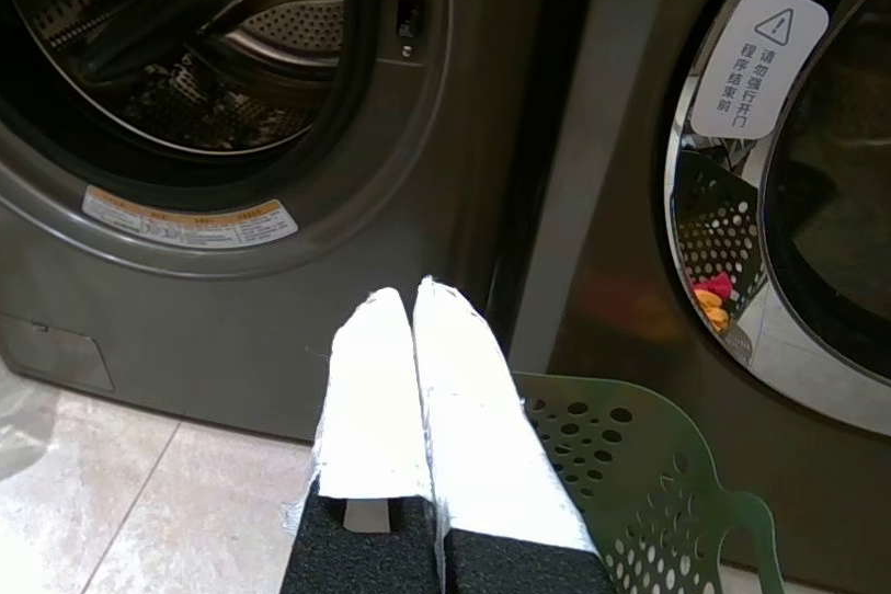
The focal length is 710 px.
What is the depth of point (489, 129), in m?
0.59
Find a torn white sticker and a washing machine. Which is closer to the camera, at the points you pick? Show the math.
Torn white sticker: pixel (774, 30), depth: about 42.6 cm
Washing machine: pixel (789, 265), depth: about 53.3 cm
Compare the depths: 42.6 < 53.3
Answer: torn white sticker
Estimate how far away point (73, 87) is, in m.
0.80
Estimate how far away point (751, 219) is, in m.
0.51
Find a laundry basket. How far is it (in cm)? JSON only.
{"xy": [624, 443], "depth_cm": 67.2}
